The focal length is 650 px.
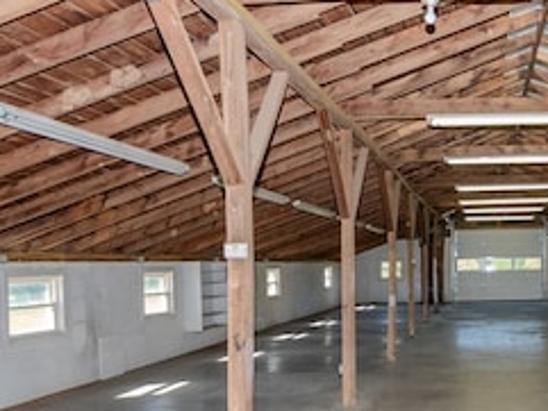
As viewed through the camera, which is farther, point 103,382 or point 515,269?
point 515,269

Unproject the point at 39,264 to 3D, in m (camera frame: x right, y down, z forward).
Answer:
(-2.80, 0.75, 8.79)

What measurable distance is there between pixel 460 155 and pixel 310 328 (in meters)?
7.95

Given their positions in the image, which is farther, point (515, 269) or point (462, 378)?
point (515, 269)

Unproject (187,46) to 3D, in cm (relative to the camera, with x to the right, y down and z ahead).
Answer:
(-42, -83, 359)

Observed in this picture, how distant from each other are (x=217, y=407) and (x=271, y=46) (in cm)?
432

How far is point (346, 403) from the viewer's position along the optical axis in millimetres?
7165

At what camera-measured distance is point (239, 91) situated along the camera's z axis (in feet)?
14.0

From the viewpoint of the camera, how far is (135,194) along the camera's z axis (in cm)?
794

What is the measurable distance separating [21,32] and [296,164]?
5.09 m

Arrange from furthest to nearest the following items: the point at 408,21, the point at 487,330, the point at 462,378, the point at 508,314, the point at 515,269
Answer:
the point at 515,269 > the point at 508,314 > the point at 487,330 > the point at 462,378 > the point at 408,21

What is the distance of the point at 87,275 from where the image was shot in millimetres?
9533

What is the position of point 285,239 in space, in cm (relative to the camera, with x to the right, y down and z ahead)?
(33, 75, 1422)

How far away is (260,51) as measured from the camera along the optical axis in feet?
16.0

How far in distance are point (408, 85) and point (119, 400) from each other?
5040 mm

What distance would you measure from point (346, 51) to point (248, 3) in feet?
6.29

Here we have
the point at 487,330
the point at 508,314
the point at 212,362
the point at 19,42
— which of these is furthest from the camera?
the point at 508,314

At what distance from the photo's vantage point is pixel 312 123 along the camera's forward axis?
26.3 feet

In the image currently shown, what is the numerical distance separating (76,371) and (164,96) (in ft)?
16.2

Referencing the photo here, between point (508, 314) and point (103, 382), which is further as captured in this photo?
point (508, 314)

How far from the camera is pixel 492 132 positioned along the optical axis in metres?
9.92

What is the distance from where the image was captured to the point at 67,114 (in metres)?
5.84

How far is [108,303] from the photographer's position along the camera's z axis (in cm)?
998
